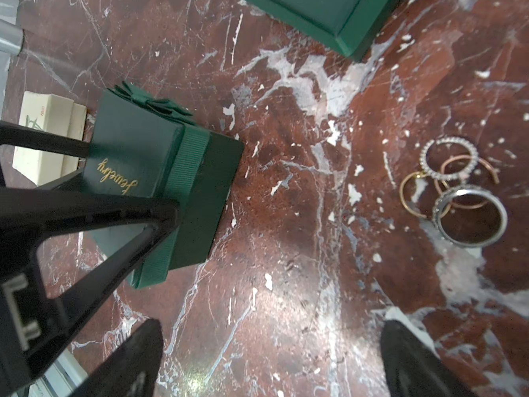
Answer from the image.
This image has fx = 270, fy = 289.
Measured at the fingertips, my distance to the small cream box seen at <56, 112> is 0.308 m.
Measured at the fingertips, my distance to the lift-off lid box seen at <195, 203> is 0.082 m.
